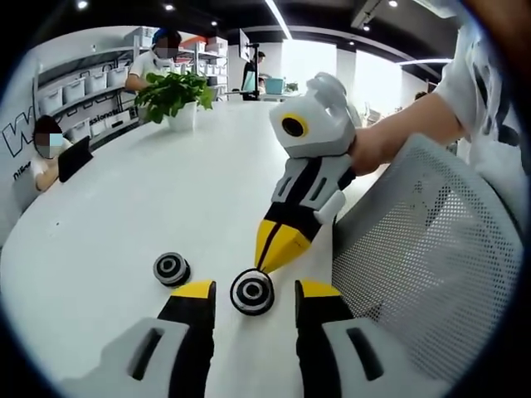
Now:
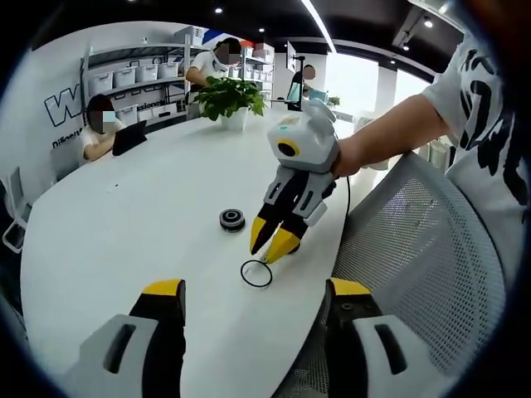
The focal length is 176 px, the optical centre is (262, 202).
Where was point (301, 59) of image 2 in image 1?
[255, 46]
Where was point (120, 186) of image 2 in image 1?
[62, 225]
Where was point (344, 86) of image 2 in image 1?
[302, 71]
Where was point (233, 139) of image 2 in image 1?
[183, 140]
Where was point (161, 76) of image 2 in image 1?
[110, 84]
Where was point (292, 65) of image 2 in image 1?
[246, 54]
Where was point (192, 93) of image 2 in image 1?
[140, 96]
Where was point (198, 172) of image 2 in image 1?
[136, 194]
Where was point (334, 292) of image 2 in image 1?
on the gripper
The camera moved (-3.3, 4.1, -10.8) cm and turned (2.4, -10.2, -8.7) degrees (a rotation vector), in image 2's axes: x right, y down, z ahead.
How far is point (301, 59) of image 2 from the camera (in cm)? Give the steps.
Match in image 1: (255, 46)
Lens distortion: too large to triangulate
Depth by eye ≈ 152.2 cm
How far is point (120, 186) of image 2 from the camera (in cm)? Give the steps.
Match in image 1: (62, 225)
Lens distortion: too large to triangulate
Depth by eye ≈ 39.9 cm
